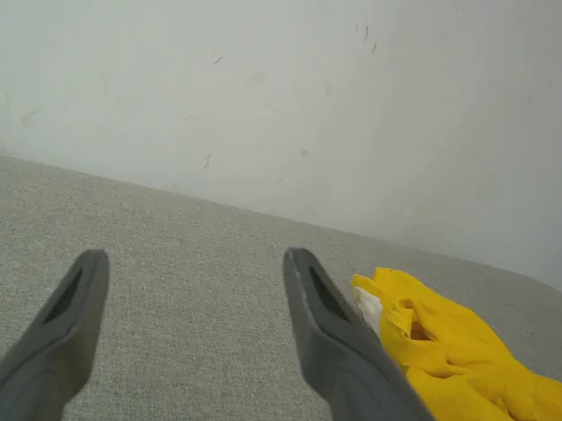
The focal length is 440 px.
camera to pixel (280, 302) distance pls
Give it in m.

0.334 m.

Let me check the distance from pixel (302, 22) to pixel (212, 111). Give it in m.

0.149 m.

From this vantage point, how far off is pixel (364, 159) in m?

0.653 m.

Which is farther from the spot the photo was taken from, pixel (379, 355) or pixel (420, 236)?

Pixel (420, 236).

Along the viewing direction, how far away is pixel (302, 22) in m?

0.529 m.

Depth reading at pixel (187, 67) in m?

0.520 m.

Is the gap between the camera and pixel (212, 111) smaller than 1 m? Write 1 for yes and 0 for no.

1

